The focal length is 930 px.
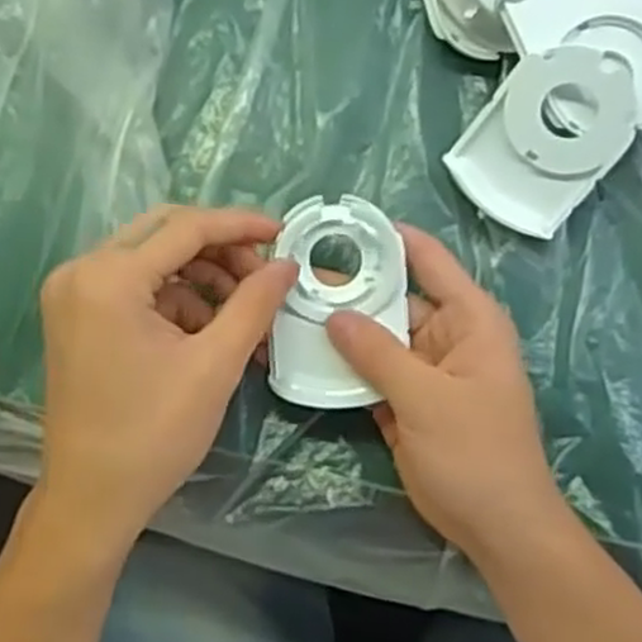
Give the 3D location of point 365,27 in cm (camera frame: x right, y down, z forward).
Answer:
(2.0, -13.2, 41.3)

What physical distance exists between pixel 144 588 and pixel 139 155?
29.0cm

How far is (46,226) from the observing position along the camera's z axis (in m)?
0.39

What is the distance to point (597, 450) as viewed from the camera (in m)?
0.41

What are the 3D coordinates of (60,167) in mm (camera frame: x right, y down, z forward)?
(-110, -65, 394)

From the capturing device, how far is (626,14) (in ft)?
1.28

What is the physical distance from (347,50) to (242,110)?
0.177ft

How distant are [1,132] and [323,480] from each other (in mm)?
199

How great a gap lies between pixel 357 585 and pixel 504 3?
269 millimetres

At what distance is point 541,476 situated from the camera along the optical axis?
1.167 feet

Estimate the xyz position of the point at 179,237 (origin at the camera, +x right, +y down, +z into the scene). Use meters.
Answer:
(-0.051, -0.030, 0.334)

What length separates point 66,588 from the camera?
0.33m

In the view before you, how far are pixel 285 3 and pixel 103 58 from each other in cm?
8.8

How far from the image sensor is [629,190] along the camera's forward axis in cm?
41.7

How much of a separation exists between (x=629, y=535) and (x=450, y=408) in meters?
0.11

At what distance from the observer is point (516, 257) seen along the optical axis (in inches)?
16.02

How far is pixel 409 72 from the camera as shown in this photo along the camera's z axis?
414mm

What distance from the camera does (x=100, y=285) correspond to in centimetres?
31.4
